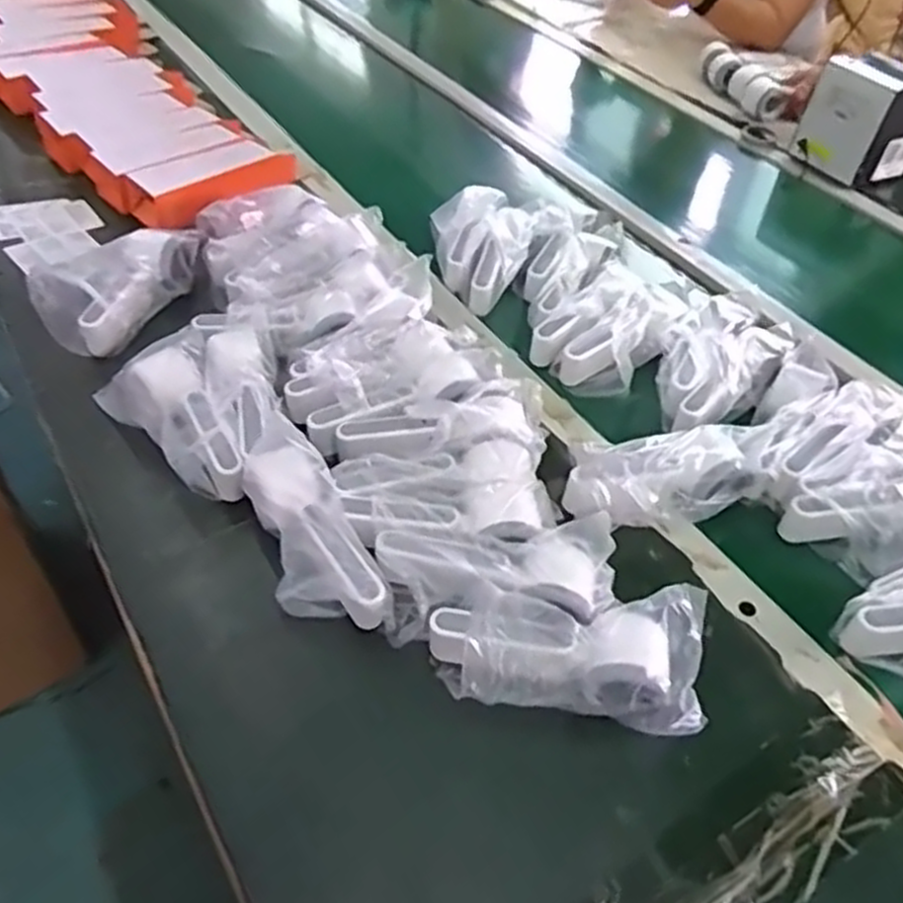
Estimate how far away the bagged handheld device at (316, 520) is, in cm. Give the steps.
Opposite edges: (270, 415), (377, 627)
Real size ≈ 18.2 cm
Apparent size = sqrt((377 - 270)^2 + (627 - 415)^2) = 237 px
Focal length ≈ 770 px
Distance from the camera = focal length * real size / apparent size = 770 * 18.2 / 237 = 59.1 cm
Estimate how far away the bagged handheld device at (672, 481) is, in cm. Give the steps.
Opposite edges: (562, 503), (748, 465)
Real size ≈ 16.3 cm
Apparent size = sqrt((748 - 562)^2 + (503 - 465)^2) = 190 px
Distance from the camera = focal length * real size / apparent size = 770 * 16.3 / 190 = 66.1 cm
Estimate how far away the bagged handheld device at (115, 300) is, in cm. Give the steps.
Opposite edges: (31, 302), (202, 238)
Real size ≈ 18.8 cm
Apparent size = sqrt((202 - 31)^2 + (302 - 238)^2) = 183 px
Distance from the camera = focal length * real size / apparent size = 770 * 18.8 / 183 = 79.1 cm
